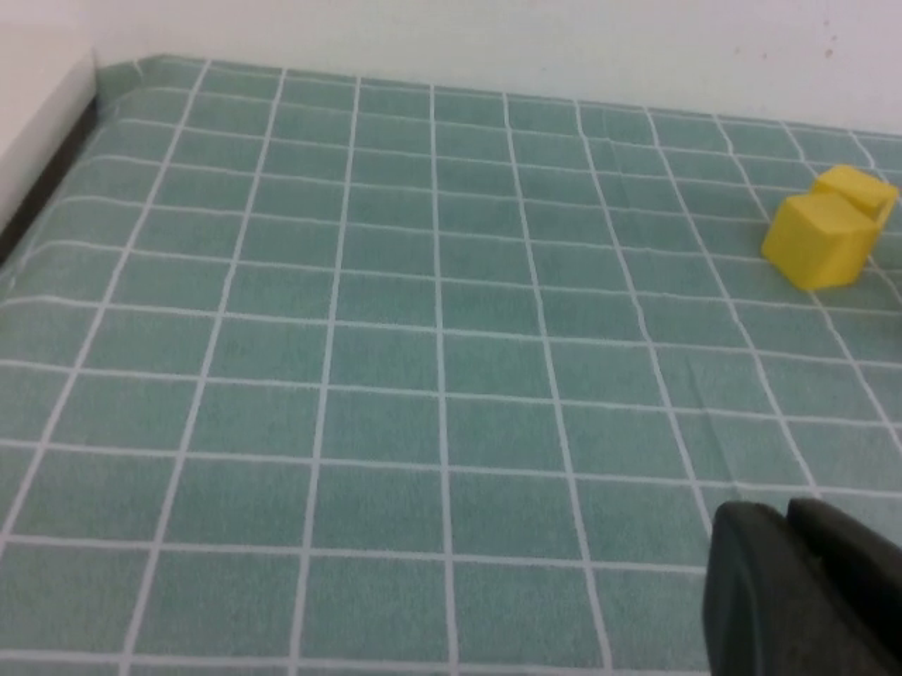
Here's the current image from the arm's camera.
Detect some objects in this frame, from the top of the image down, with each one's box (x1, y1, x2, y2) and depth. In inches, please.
- yellow block: [812, 165, 898, 228], 17.7 in
- yellow block: [761, 192, 881, 290], 16.7 in

